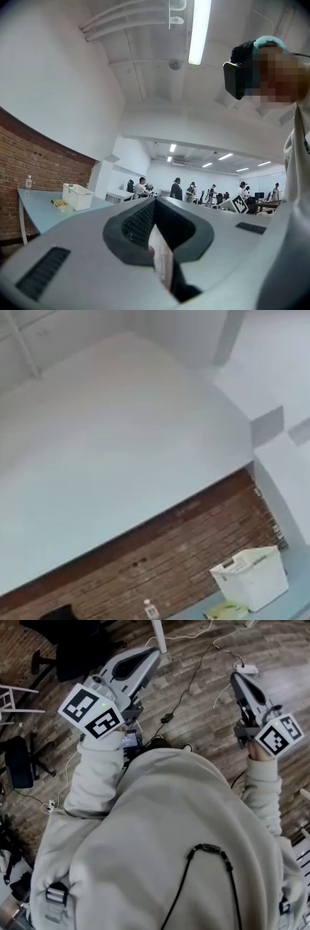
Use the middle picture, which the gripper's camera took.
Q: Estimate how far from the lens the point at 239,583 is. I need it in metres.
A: 0.98
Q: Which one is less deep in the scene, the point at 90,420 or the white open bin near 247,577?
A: white open bin near 247,577
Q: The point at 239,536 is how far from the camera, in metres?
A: 1.69
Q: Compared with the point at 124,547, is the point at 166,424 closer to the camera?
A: nope
